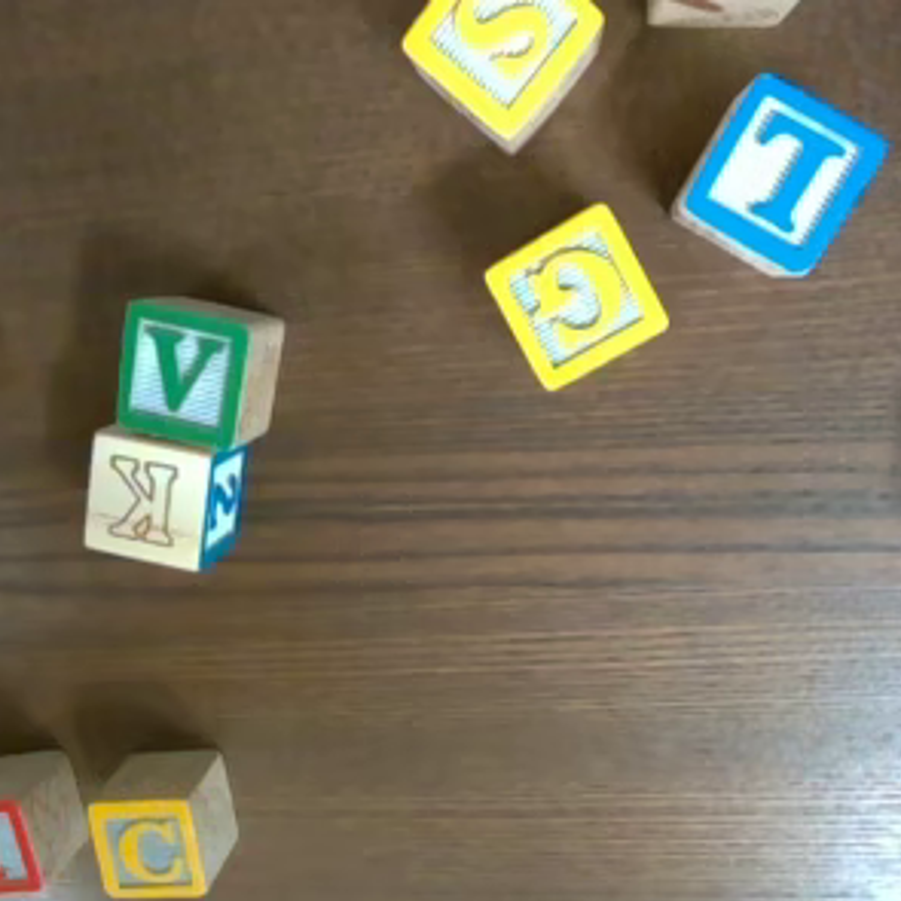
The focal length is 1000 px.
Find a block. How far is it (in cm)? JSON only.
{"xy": [789, 166], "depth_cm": 20.3}
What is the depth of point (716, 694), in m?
0.266
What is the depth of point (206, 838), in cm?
27.5
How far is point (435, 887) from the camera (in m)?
0.295
